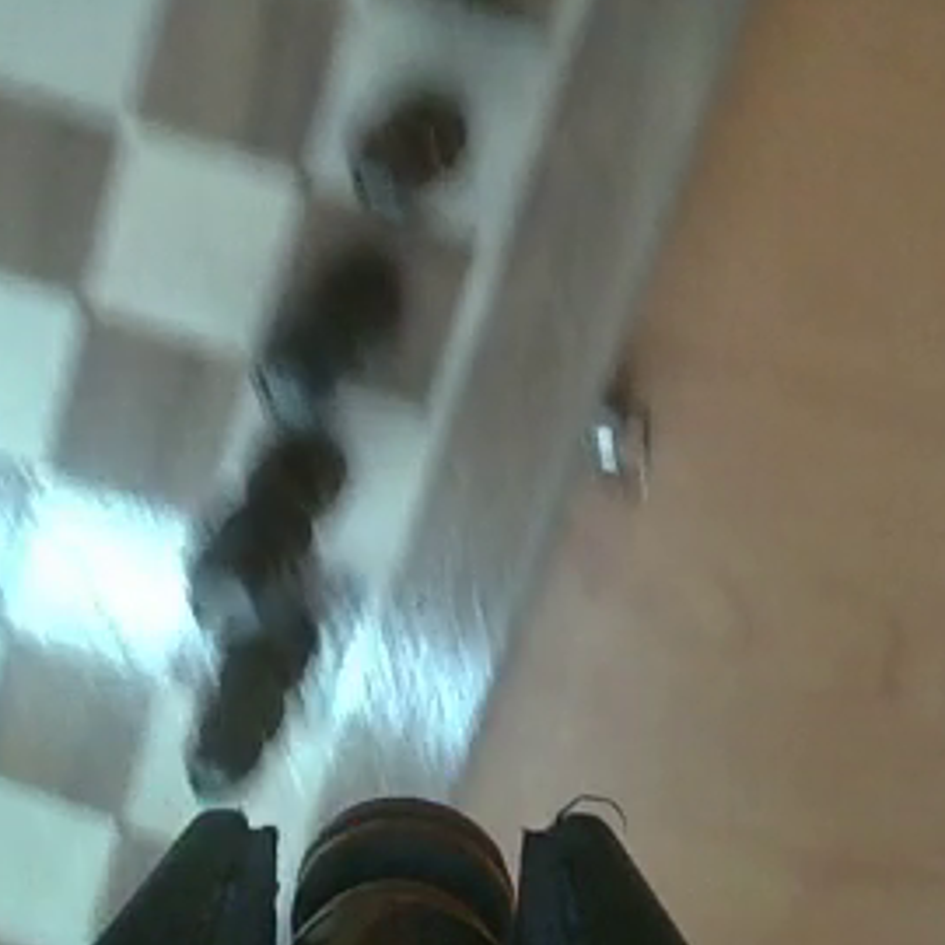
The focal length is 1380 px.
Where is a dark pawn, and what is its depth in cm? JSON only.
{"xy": [414, 145], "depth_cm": 21.3}
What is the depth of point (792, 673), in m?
0.253
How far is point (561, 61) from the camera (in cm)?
20.7
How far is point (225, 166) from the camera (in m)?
0.218
